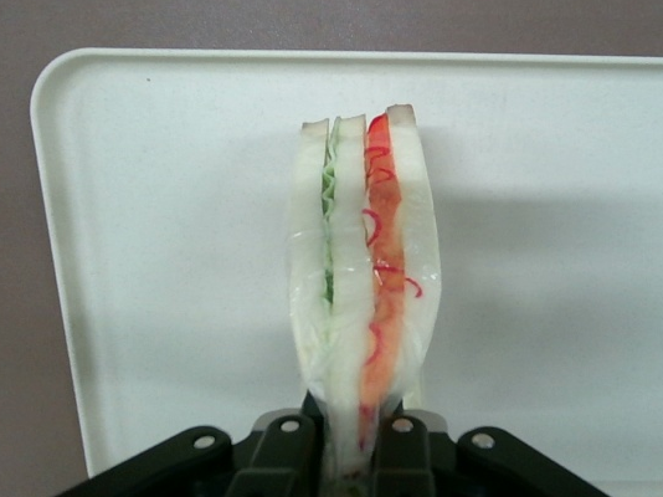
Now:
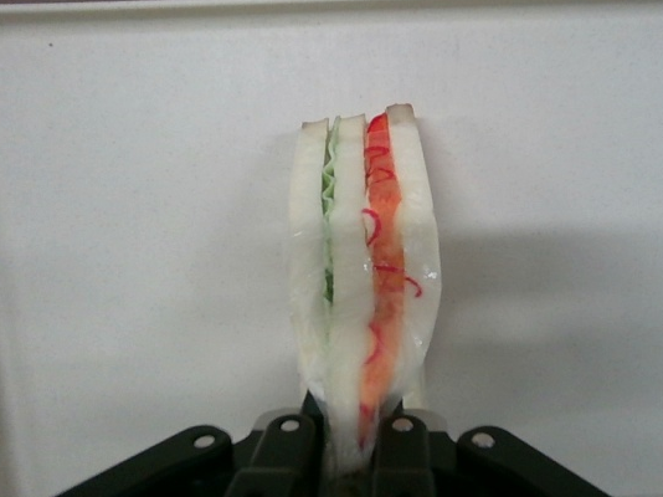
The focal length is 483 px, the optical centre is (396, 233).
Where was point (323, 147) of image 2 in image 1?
moved
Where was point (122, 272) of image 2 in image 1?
[201, 277]
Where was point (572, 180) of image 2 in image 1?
[595, 219]
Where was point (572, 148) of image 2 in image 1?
[597, 192]
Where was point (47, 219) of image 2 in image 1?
[139, 229]
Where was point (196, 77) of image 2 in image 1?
[274, 114]
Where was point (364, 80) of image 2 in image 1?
[421, 124]
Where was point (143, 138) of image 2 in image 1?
[225, 164]
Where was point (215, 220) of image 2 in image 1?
[283, 237]
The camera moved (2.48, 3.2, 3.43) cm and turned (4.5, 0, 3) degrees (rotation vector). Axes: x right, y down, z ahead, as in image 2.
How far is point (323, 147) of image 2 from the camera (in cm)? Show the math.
Same point in image 1: it moved, so can't triangulate
Estimated depth: about 17.4 cm
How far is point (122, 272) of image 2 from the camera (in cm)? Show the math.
Same point in image 1: (201, 277)
Lens distortion: small
Corrected for the turn = (201, 277) rotated by (-4.5, 0, -3) degrees = (202, 326)
Parallax in x = 202 - 122 = 80 px
Pixels from centre = 202 - 396 = -194 px
Depth = (focal length * move right - pixels from centre * move ahead) / parallax = (483 * 2.48 - (-194) * 3.43) / 80 = (1197.84 - (-665.42)) / 80 = 1863.26 / 80 = 23.3 cm
